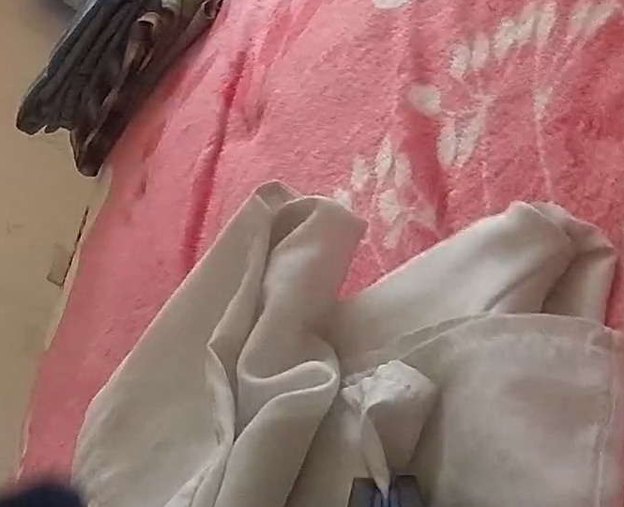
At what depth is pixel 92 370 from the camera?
49.6 centimetres

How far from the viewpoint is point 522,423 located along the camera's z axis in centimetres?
13.0

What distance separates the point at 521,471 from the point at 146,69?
2.246ft

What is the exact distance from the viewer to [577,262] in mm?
157

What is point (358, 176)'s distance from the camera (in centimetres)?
30.6

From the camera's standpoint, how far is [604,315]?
0.150 m

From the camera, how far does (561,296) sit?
15.4 cm

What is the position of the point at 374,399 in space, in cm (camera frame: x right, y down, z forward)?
(1.3, 3.0, 14.3)

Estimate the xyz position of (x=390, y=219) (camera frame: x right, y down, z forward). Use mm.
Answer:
(30, -13, 263)

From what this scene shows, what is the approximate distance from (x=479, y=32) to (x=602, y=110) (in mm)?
106

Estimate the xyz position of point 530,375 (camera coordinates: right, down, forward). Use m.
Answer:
(0.044, 0.024, 0.134)

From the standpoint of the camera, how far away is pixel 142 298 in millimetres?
474

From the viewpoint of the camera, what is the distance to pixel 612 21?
0.217 m

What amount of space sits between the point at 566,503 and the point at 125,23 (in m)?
0.687

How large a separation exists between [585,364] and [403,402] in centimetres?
3.8

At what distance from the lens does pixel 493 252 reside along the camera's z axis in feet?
0.537
